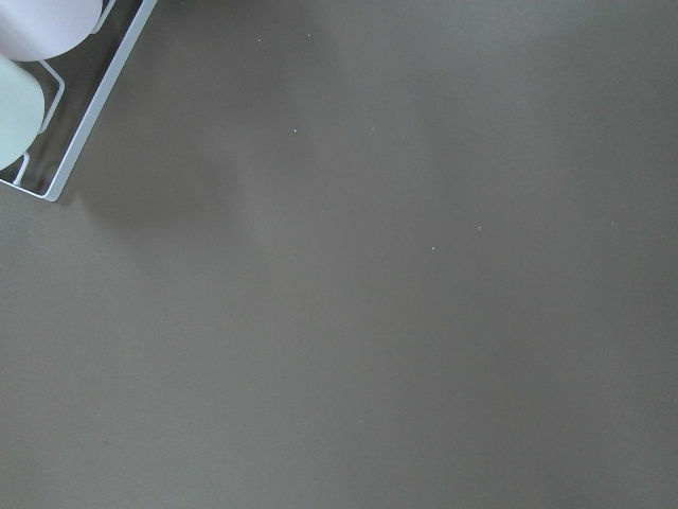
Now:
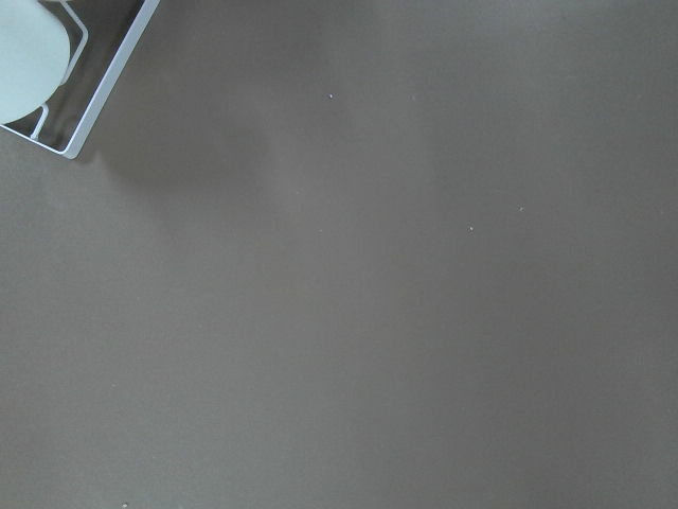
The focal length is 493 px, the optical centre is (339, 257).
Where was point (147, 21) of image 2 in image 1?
[120, 69]
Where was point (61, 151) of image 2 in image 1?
[43, 195]
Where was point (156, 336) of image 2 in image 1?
[138, 366]
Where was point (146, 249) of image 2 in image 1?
[126, 283]
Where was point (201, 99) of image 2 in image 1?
[174, 139]
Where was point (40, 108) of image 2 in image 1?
[22, 157]
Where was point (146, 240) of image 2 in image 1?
[126, 274]
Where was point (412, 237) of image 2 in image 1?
[379, 259]
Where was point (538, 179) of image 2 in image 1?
[495, 199]
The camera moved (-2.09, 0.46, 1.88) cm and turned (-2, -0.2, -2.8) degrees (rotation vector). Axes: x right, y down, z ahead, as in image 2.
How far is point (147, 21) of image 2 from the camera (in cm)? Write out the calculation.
Same point in image 1: (120, 69)
Lens distortion: small
Corrected for the turn = (120, 69) rotated by (2, 0.2, 2.8) degrees = (129, 39)
Parallax in x = 129 − 147 = -18 px
Pixels from centre = 129 − 339 = -210 px
Depth = (focal length × move right − pixels from centre × move ahead) ÷ parallax = (493 × (-2.09) − (-210) × 1.88) ÷ (-18) = (-1030.37 − (-394.8)) ÷ (-18) = -635.57 ÷ (-18) = 35.3 cm
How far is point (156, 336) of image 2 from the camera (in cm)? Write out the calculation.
Same point in image 1: (138, 366)
Lens distortion: small
Corrected for the turn = (138, 366) rotated by (2, 0.2, 2.8) degrees = (137, 338)
Parallax in x = 137 − 156 = -19 px
Pixels from centre = 137 − 339 = -202 px
Depth = (focal length × move right − pixels from centre × move ahead) ÷ parallax = (493 × (-2.09) − (-202) × 1.88) ÷ (-19) = (-1030.37 − (-379.76)) ÷ (-19) = -650.61 ÷ (-19) = 34.2 cm
